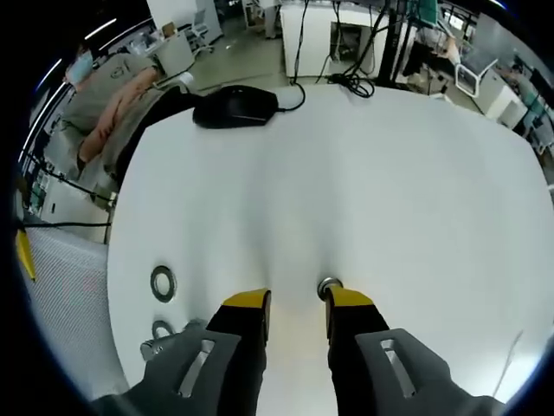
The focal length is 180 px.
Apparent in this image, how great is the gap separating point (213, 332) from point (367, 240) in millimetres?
122

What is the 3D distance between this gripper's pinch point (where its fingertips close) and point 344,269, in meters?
0.031

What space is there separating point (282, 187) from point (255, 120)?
85 millimetres

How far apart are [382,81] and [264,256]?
1.776 ft

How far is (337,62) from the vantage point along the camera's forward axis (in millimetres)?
1523

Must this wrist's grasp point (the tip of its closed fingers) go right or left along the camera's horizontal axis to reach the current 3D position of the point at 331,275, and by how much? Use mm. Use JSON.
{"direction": "right", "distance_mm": 20}

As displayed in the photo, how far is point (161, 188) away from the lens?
0.173 meters

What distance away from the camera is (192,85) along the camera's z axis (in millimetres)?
598

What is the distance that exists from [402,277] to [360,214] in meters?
0.064

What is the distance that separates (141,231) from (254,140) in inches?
6.46

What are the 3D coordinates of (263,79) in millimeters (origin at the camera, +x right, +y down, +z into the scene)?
(-278, -1357, 1556)

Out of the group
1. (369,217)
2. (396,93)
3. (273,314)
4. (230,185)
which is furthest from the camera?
(396,93)

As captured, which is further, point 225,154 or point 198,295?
point 225,154

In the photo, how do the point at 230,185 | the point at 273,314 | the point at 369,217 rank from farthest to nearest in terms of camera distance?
the point at 230,185, the point at 369,217, the point at 273,314

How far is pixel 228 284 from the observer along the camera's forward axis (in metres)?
0.130

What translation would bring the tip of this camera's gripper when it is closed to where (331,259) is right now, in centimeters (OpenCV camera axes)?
(2.0, -1.8, 0.4)

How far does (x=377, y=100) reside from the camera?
7.73 inches

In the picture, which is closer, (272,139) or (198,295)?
(198,295)

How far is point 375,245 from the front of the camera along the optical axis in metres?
0.132

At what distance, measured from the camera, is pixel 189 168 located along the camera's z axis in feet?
0.583

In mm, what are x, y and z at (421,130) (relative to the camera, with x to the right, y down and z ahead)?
(168, -100, 173)

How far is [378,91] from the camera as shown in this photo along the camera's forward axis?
0.205m

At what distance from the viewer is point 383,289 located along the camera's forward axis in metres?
0.118

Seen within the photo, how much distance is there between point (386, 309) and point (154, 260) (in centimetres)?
21.4

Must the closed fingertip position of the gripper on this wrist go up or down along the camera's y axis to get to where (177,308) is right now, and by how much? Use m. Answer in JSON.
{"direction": "down", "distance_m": 0.033}

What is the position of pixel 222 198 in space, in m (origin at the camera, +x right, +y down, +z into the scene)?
(-0.061, -0.010, 0.159)
